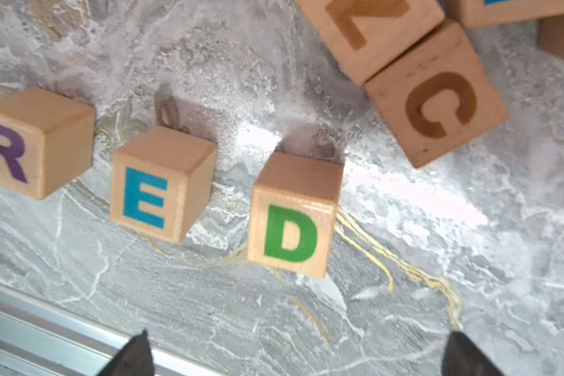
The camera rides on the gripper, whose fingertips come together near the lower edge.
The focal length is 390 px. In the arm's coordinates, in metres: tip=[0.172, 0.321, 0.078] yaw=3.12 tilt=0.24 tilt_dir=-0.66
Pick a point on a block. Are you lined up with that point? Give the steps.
Block: at (436, 99)
Spot straight below the gripper: (317, 250)
Gap right in the image ~ 0.032 m
Gap up in the image ~ 0.053 m
Image right, in the arm's axes = (cos(yaw), sin(yaw)) = (cos(3.12), sin(3.12)) = (-1.000, 0.022)
Image up, in the arm's axes = (-sin(yaw), cos(yaw)) = (-0.022, -1.000)
Move = gap right * image right + gap up * image up = 0.032 * (-1.000, 0.022) + 0.053 * (-0.022, -1.000) = (-0.033, -0.052) m
Goal = tip + move = (0.172, 0.321) + (-0.033, -0.052) = (0.139, 0.269) m
Length of the move = sqrt((-0.033)**2 + (-0.052)**2) = 0.062 m
Lined up (within 0.02 m)? 0.062 >= 0.02, so no
